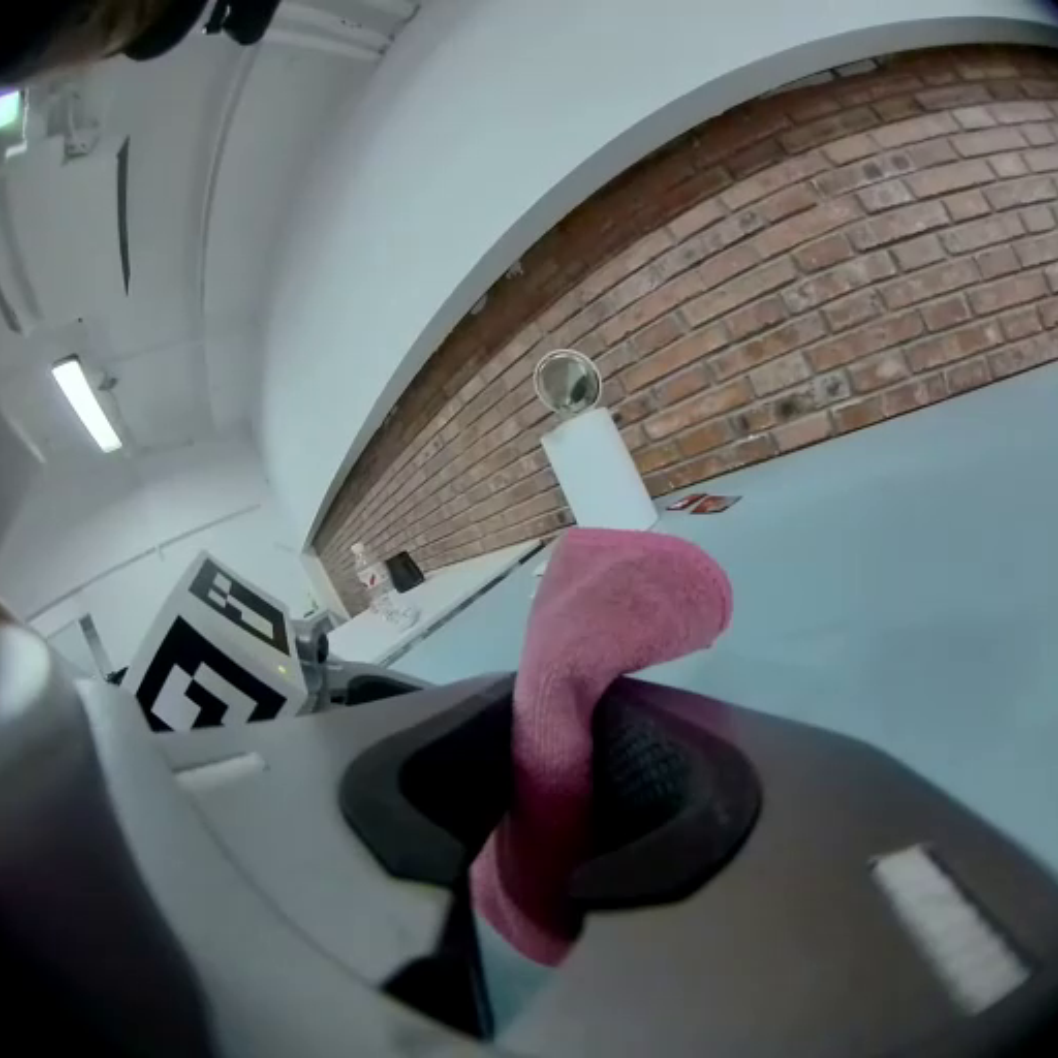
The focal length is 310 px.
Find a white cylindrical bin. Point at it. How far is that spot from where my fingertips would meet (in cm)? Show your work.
Where the fingertips would meet: at (538, 668), depth ~ 10.7 cm
White cylindrical bin: at (589, 461), depth ~ 48.8 cm
Ahead = object depth - fingertip depth = 48.8 - 10.7 = 38.1 cm
Right of the fingertips ~ 5.7 cm
Down from the fingertips ~ -14.8 cm
Total distance = sqrt(ahead**2 + right**2 + down**2) = sqrt(38.1**2 + 5.7**2 + (-14.8)**2) = 41.3 cm
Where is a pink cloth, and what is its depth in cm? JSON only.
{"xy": [623, 604], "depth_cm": 9.3}
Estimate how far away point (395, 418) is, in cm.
116.4
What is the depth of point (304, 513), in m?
2.114
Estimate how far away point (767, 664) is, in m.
0.145
